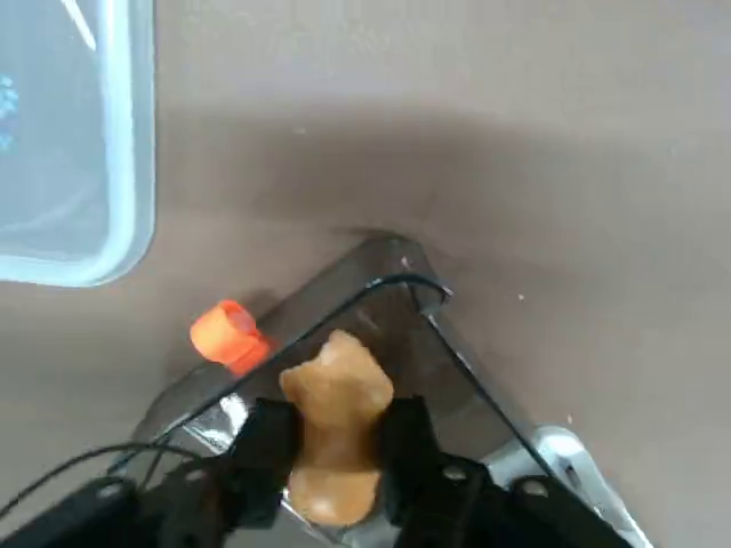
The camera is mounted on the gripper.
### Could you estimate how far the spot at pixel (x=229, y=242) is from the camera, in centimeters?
approximately 15.3 cm

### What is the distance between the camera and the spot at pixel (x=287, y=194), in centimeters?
approximately 14.6 cm

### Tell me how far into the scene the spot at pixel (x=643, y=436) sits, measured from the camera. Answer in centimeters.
approximately 19.9 cm

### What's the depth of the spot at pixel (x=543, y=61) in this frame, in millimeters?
approximately 132 mm

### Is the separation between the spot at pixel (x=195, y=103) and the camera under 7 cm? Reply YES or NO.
NO

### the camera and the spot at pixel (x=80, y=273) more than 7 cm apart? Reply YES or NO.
YES

